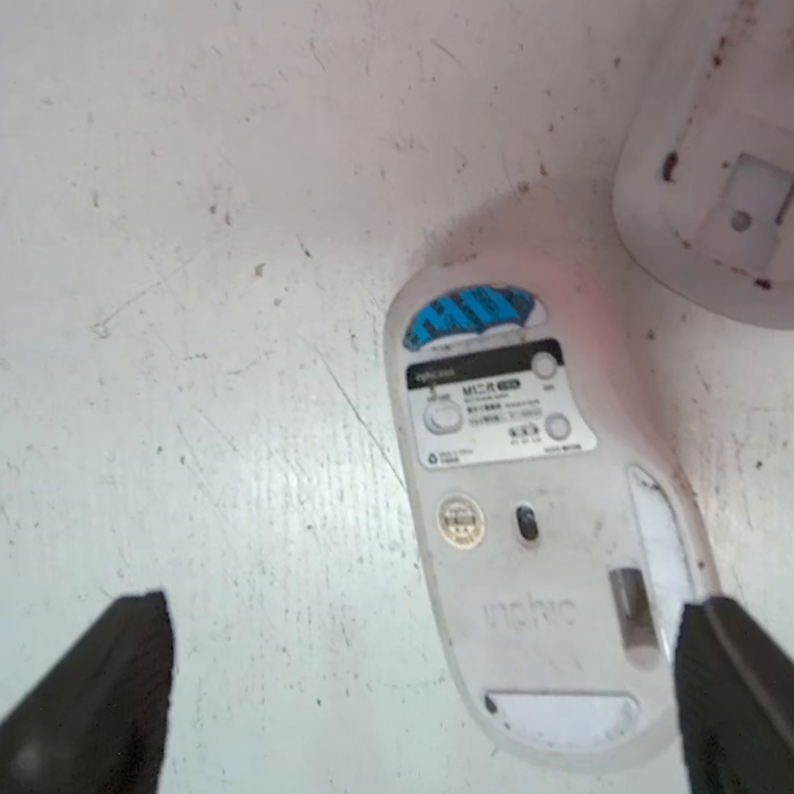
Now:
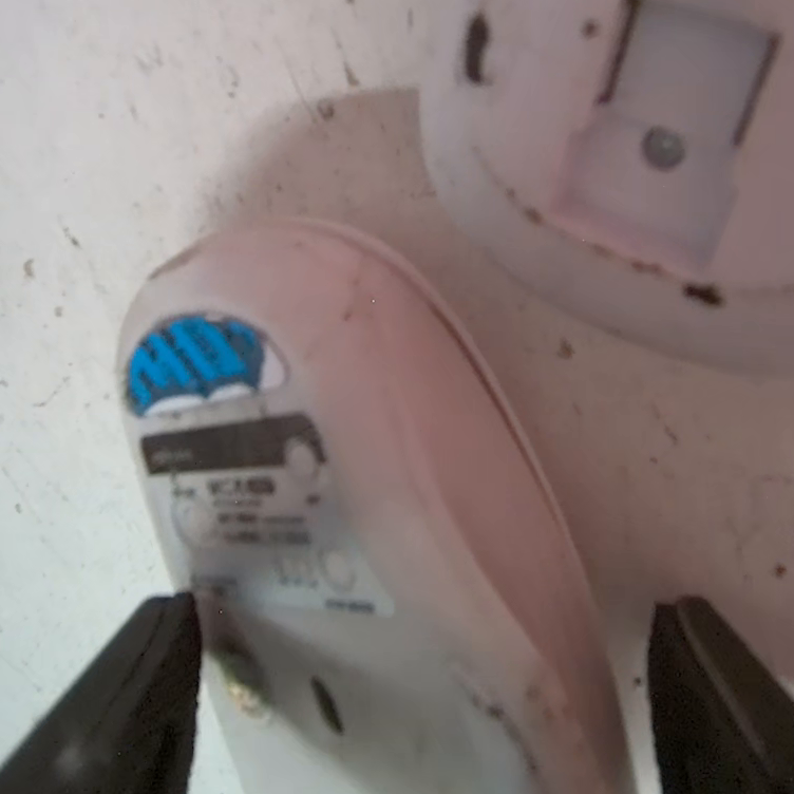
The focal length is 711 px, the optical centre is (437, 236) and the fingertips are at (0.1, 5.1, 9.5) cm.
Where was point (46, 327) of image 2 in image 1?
[261, 314]
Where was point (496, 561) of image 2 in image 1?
[653, 419]
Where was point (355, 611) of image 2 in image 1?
[566, 451]
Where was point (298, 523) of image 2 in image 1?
[533, 404]
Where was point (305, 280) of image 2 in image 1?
[552, 270]
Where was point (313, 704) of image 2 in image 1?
[514, 524]
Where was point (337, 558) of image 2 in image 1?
[559, 421]
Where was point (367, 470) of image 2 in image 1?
[588, 369]
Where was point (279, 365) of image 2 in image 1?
[543, 311]
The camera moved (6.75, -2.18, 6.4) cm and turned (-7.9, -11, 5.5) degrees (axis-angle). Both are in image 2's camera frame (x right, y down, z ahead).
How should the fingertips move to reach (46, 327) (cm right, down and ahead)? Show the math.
In image 1: (261, 314)
Lens distortion: small
With the camera's turn undone = (261, 314) rotated by (7.9, 11, -5.5) degrees = (405, 224)
Shift in x = 405 - 46 = 359 px
Pixels from centre = 405 - 437 = -32 px
Depth = (focal length * move right - pixels from centre * move ahead) / shift = (711 * 6.75 - (-32) * 6.4) / 359 = (4799.25 - (-204.8)) / 359 = 5004.05 / 359 = 13.9 cm
Right of the camera = (x - centre x) * depth / focal length = (46 - 437) * 13.9 / 711 = -7.6 cm
Down from the camera = (y - centre y) * depth / focal length = (327 - 236) * 13.9 / 711 = 1.8 cm
From the fingertips = (right, down, depth) - fingertips = (-7.6, 1.8, 13.9) - (0.1, 5.1, 9.5) = (-7.7, -3.3, 4.4) cm
Would closing now pinch that exact spot? no
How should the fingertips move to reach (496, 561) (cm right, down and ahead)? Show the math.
In image 1: (653, 419)
Lens distortion: small
With the camera's turn undone = (653, 419) rotated by (7.9, 11, -5.5) degrees = (819, 299)
Shift in x = 819 - 496 = 323 px
Pixels from centre = 819 - 437 = 382 px
Depth = (focal length * move right - pixels from centre * move ahead) / shift = (711 * 6.75 - 382 * 6.4) / 323 = (4799.25 - 2444.8) / 323 = 2354.45 / 323 = 7.3 cm
Right of the camera ≈ 0.6 cm
Down from the camera ≈ 3.1 cm
From the fingertips = (right, down, depth) - fingertips = (0.6, 3.1, 7.3) - (0.1, 5.1, 9.5) = (0.5, -2.0, -2.2) cm
Would closing now pinch that exact spot? no
